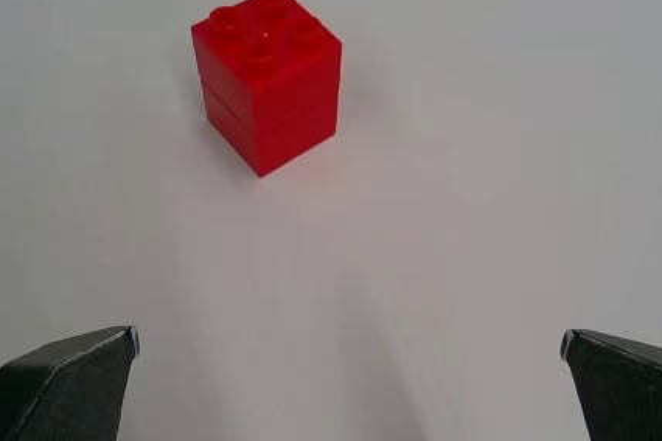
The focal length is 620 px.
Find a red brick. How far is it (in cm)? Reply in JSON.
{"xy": [268, 75], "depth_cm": 16.5}
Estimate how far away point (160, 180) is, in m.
0.19
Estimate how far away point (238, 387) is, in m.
0.16
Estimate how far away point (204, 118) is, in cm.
20.5
